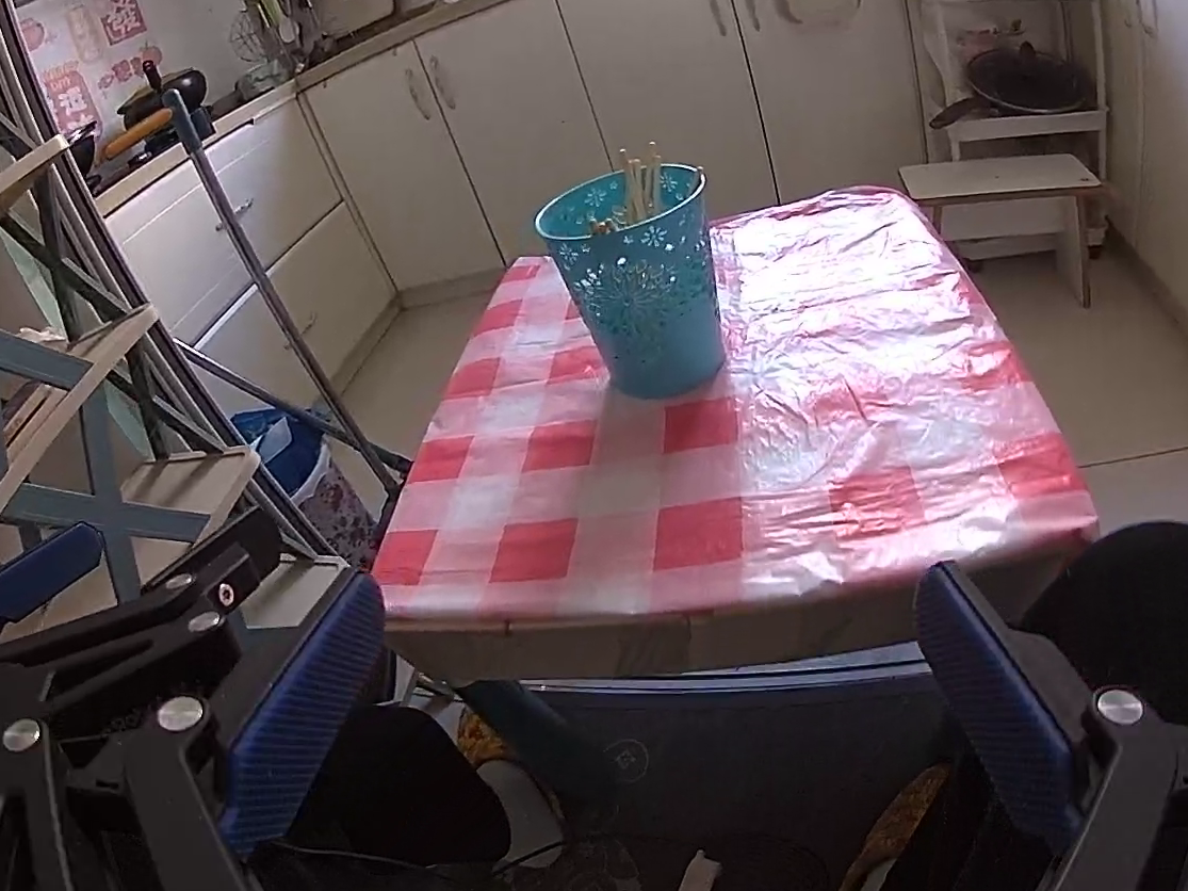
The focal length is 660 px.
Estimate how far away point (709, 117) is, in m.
1.40
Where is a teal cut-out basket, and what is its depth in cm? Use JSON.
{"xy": [643, 287], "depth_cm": 47.0}
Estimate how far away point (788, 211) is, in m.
0.73
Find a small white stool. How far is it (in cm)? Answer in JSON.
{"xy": [1027, 176], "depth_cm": 102.4}
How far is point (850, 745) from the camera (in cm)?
65.0
